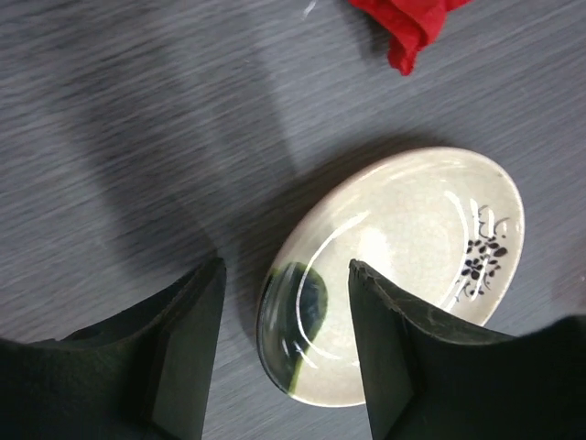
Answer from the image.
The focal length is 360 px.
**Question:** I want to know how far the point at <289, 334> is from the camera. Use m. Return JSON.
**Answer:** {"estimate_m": 0.174}

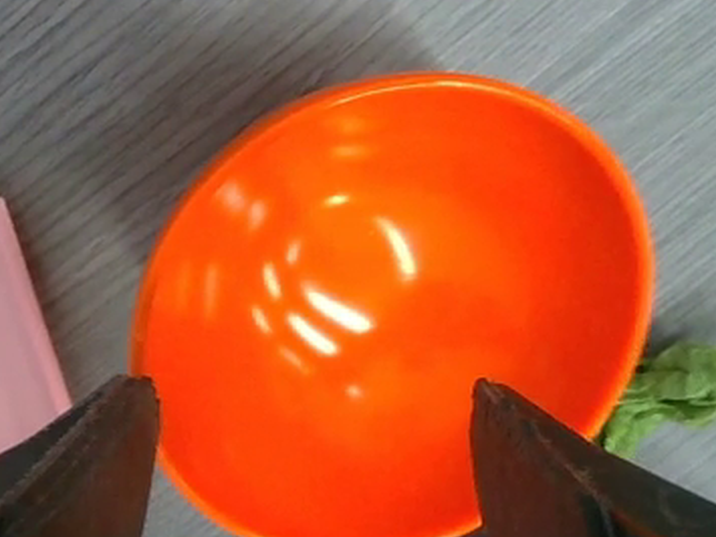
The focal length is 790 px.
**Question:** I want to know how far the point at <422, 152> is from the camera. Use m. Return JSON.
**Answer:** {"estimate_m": 0.175}

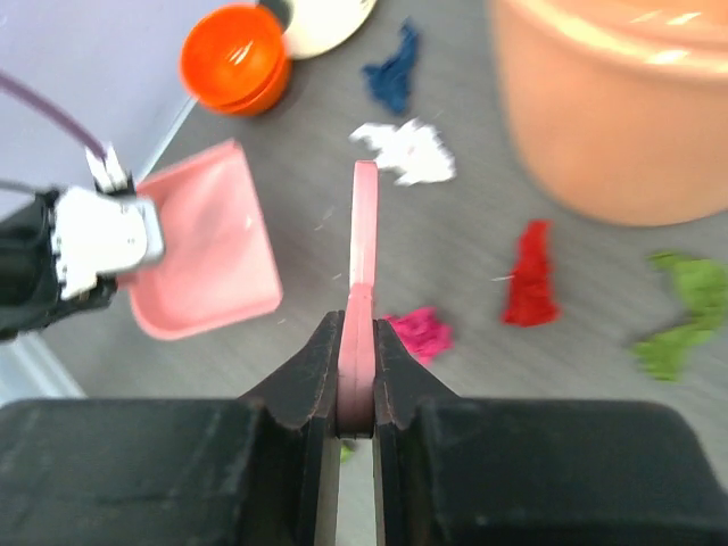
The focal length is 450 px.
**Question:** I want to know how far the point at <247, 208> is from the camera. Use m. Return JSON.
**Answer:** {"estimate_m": 0.372}

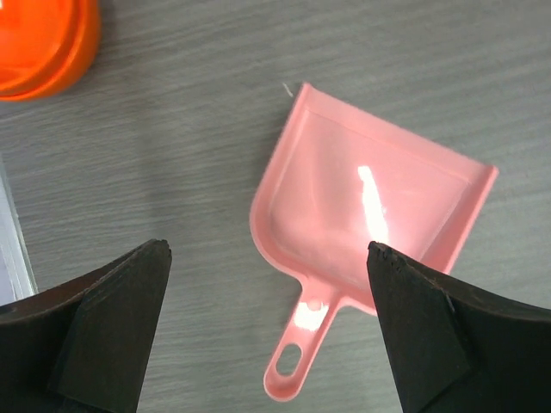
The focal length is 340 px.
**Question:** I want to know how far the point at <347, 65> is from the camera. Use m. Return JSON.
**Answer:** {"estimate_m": 0.238}

